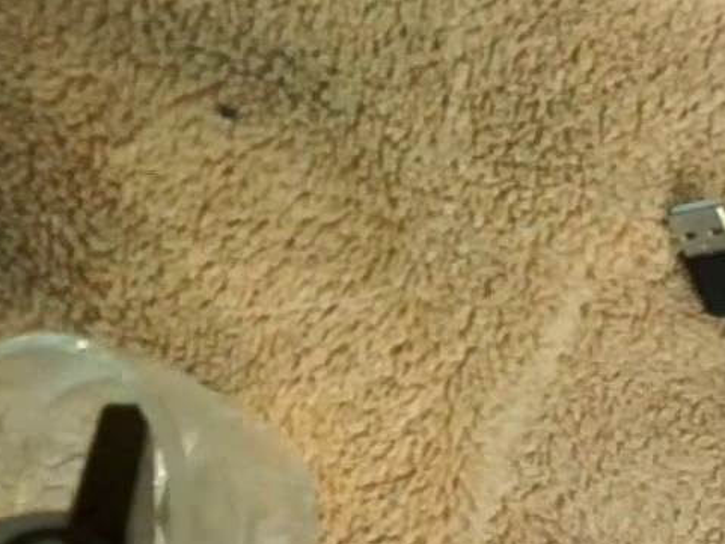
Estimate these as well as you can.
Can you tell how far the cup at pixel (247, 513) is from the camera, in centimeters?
around 21.2 cm
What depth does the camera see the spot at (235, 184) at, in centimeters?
around 19.9 cm
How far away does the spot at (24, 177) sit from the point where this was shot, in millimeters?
around 180 mm
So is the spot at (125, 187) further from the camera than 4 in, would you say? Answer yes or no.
yes
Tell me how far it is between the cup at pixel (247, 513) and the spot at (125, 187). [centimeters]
around 6.8 cm
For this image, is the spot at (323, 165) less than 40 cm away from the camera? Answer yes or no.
yes
